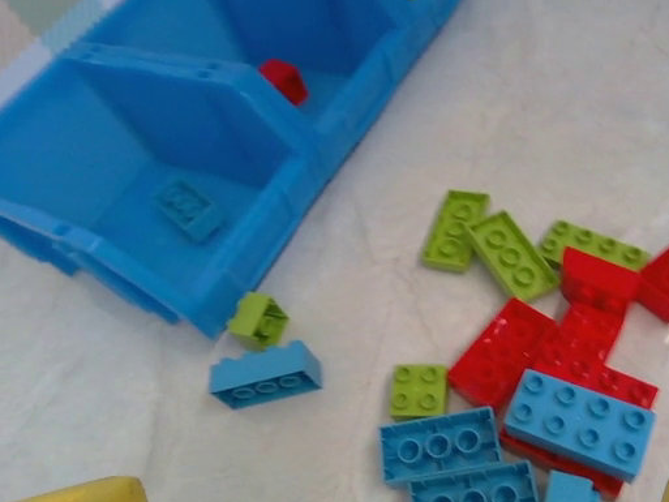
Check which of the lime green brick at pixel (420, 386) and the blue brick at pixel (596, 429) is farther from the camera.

That would be the lime green brick.

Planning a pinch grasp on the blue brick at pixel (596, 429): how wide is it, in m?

Probably around 0.034 meters.

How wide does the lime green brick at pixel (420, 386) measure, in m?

Roughly 0.031 meters.

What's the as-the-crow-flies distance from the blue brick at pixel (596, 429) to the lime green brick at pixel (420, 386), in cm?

10.0 centimeters or so.

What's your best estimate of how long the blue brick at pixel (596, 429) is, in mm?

Around 63 millimeters, longest side.

